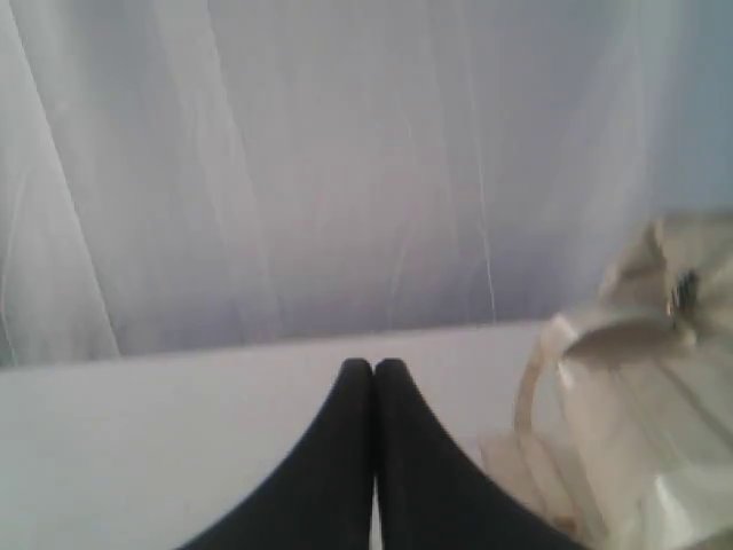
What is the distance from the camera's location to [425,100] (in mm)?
614

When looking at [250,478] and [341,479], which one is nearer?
[341,479]

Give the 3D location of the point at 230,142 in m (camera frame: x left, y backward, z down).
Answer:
(0.153, -0.644, -0.122)

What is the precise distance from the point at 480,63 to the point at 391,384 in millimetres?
552

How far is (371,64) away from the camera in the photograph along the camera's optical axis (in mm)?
601

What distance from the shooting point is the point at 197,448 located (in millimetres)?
548

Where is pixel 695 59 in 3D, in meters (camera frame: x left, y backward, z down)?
(-0.338, -0.583, -0.195)

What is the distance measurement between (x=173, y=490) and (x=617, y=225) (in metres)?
0.542

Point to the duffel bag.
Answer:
[653, 379]

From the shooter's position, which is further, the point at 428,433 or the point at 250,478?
the point at 250,478

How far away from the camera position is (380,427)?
8.9 centimetres

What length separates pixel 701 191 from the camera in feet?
2.085

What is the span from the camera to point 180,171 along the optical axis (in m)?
0.659

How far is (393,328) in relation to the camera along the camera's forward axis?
0.726m

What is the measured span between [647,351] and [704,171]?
0.430 meters

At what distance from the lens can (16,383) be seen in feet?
2.351

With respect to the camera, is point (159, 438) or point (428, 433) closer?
point (428, 433)
